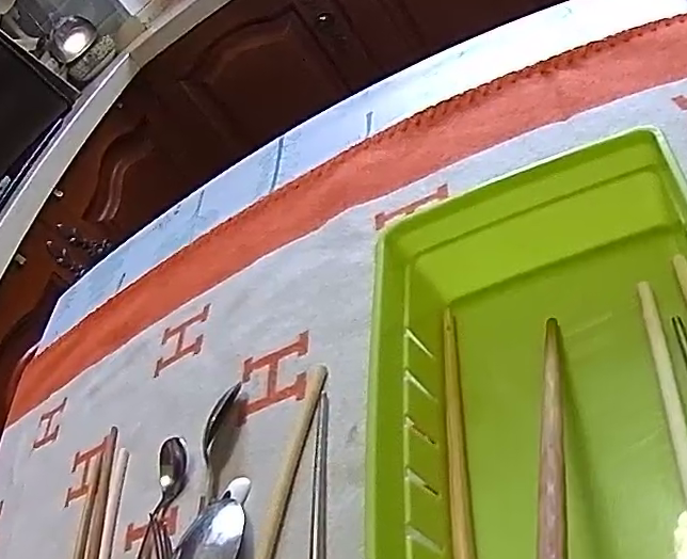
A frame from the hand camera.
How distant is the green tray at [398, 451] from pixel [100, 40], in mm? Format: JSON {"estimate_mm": 1255}
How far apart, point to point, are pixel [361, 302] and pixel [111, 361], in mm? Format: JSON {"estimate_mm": 246}
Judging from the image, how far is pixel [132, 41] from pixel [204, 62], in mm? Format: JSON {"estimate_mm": 240}
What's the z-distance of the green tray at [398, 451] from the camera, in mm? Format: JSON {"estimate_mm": 202}
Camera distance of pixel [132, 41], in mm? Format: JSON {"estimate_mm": 1213}
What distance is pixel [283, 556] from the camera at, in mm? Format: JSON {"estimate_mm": 252}
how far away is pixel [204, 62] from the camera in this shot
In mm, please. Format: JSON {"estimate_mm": 1099}
